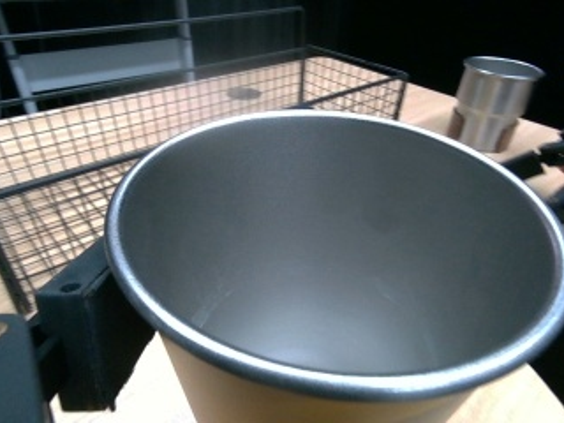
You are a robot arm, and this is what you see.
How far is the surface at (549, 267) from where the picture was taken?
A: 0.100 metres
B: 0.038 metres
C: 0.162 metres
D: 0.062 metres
D
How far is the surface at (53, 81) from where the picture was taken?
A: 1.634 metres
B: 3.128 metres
A
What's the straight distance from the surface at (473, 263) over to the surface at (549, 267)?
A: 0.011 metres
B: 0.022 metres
B
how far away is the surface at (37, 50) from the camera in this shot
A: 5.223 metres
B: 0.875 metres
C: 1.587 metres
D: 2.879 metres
C
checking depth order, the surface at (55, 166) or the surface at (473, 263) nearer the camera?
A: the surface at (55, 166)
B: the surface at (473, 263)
B
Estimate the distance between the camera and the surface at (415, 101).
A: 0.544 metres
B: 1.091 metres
A
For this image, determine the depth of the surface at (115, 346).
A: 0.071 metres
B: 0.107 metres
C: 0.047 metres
A
